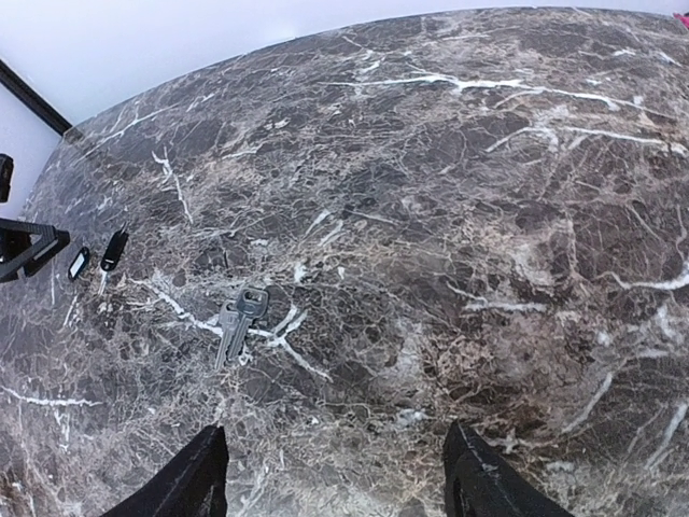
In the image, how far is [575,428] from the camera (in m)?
0.15

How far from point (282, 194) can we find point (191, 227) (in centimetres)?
9.5

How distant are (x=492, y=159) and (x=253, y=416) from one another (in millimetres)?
236

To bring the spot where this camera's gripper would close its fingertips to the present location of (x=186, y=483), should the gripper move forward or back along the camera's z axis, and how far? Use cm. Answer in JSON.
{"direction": "back", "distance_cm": 2.8}

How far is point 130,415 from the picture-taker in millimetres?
251

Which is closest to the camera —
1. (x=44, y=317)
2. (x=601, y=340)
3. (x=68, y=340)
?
(x=601, y=340)

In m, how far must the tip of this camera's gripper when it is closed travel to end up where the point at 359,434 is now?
0.11

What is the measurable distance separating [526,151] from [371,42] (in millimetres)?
221

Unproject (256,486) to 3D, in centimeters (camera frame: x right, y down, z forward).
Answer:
(-4.8, 14.0, 19.5)

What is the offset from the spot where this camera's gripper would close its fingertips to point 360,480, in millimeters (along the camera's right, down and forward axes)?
(14, 70, 85)

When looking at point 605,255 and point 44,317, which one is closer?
point 605,255

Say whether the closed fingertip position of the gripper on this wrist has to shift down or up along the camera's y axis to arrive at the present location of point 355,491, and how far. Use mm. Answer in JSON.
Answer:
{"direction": "down", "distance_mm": 76}

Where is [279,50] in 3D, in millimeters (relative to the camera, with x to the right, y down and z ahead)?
(-70, -265, 413)

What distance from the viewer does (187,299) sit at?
28.0 cm

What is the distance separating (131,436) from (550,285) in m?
0.32

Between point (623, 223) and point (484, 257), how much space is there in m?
0.10

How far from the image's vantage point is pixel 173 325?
27.4 cm

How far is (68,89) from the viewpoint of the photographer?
0.58m

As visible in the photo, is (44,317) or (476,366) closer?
(476,366)

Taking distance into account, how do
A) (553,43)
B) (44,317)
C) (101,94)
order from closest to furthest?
(553,43)
(44,317)
(101,94)

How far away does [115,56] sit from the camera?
498mm

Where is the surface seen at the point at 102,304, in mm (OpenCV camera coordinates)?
(-235, 45, 322)

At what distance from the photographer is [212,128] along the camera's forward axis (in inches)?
14.98

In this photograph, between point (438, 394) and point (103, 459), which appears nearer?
point (438, 394)

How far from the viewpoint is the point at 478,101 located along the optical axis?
265 mm

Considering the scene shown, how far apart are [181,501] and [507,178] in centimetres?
24.6

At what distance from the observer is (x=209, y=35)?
45.4cm
